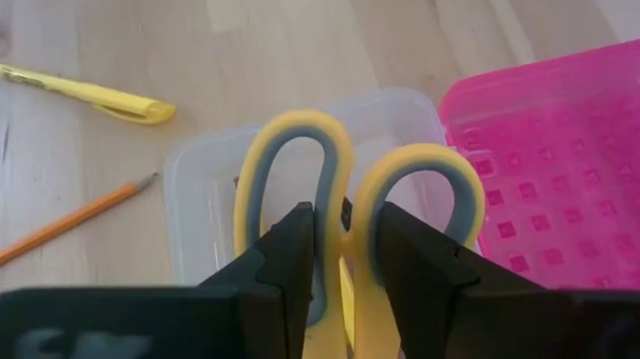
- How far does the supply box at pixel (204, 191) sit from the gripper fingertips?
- ~11.0 cm
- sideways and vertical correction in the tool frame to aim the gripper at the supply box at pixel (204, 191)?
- 7.2 cm to the left / 2.4 cm down
